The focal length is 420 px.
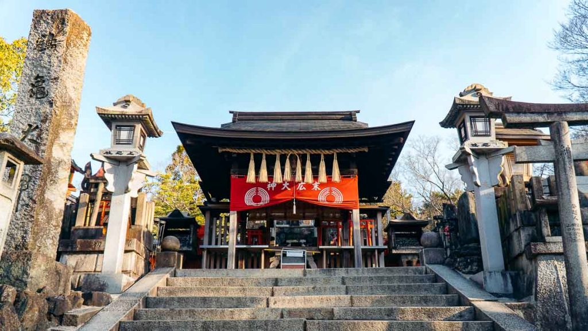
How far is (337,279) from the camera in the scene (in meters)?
8.37

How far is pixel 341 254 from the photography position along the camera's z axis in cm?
1296

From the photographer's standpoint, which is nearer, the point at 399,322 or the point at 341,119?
the point at 399,322

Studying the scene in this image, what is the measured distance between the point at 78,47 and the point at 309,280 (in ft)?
22.1

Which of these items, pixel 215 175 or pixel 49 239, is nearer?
pixel 49 239

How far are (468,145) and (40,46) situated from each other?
355 inches

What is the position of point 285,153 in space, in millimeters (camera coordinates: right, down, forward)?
(-247, -349, 12578)

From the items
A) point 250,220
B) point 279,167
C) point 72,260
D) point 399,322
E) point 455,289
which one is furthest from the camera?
point 250,220

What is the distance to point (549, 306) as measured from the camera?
6.91 metres

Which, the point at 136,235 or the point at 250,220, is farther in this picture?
the point at 250,220

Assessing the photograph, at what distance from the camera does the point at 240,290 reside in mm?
7855

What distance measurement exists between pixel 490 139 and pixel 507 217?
1.72 metres

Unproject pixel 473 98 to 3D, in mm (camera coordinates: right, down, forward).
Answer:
(3955, -1474, 9352)

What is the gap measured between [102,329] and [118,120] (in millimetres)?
5592

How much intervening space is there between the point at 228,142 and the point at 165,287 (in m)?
5.27

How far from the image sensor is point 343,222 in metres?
15.0

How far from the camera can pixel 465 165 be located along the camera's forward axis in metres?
9.53

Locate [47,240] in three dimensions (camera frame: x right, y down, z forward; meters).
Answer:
(-4.34, 1.32, 7.48)

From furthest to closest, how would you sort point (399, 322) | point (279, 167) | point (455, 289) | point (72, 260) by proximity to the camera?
point (279, 167), point (72, 260), point (455, 289), point (399, 322)

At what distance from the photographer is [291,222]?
18797 millimetres

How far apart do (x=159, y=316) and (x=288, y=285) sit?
2.51 metres

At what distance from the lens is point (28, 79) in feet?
26.8

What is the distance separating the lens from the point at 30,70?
27.0 ft
